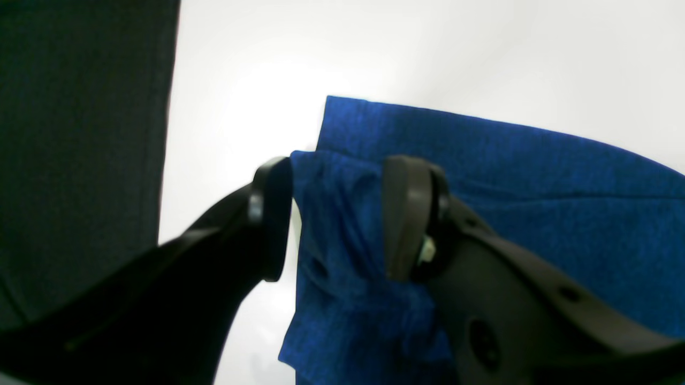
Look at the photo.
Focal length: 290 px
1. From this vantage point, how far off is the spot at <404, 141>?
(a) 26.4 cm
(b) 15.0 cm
b
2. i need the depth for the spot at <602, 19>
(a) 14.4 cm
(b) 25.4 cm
a
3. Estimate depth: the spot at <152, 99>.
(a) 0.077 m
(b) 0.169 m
b
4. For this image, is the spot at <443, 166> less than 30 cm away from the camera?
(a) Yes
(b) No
a
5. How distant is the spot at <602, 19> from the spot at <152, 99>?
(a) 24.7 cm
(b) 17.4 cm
a
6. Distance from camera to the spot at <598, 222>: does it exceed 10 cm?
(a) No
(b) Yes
b
